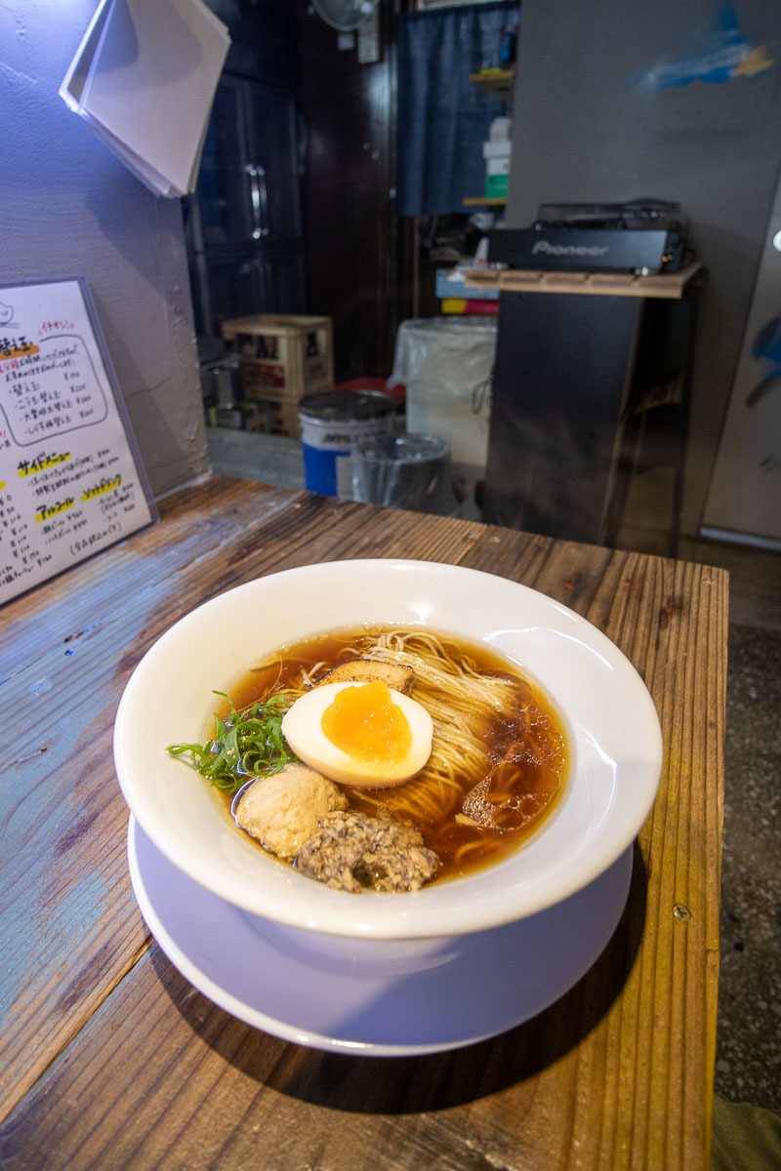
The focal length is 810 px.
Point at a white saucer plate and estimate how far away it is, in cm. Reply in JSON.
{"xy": [374, 971], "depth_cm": 29.7}
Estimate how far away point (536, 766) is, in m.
0.387
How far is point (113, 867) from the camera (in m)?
0.349
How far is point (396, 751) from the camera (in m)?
0.388
